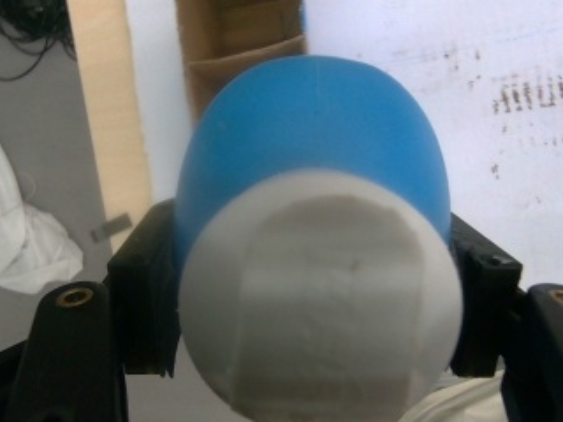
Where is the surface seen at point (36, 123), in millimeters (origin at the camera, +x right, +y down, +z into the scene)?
(-818, -290, 1219)

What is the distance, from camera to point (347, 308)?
6.0 cm

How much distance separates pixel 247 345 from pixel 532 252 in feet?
1.604

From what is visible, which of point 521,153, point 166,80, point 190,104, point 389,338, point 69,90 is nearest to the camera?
point 389,338

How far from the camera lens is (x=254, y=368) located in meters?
0.061

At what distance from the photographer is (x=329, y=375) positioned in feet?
0.200

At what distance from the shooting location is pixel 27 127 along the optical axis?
4.018 feet

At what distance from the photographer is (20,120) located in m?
1.225

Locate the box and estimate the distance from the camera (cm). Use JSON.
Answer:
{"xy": [238, 44], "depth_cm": 44.7}

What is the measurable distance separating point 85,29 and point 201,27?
244 mm

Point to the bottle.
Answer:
(317, 123)

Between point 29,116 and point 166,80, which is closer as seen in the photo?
point 166,80

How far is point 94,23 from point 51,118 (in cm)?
88.4

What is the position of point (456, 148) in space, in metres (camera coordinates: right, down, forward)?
(0.198, -0.071, 0.444)

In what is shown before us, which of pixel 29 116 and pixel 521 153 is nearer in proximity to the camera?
pixel 521 153

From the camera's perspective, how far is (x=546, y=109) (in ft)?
1.404

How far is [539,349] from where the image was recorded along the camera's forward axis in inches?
2.59

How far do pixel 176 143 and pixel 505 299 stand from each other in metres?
0.462

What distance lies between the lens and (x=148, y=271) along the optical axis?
0.071m
